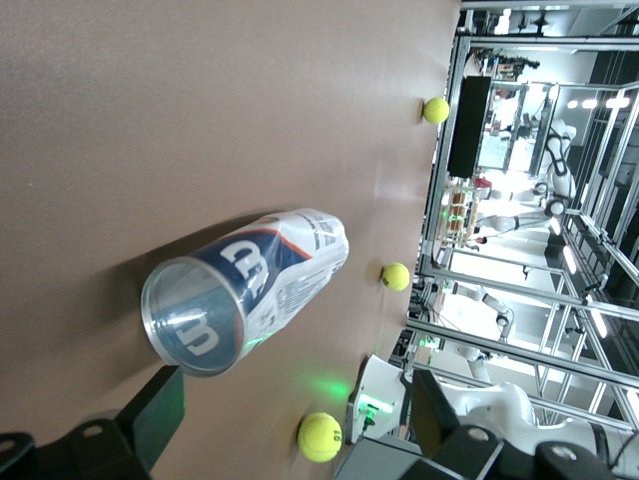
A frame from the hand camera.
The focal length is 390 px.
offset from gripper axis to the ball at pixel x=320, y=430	Right 1 cm, down 24 cm.
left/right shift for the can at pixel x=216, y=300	Left 6 cm.
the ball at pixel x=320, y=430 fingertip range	45 cm.
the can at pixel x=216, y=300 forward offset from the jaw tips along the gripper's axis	8 cm.
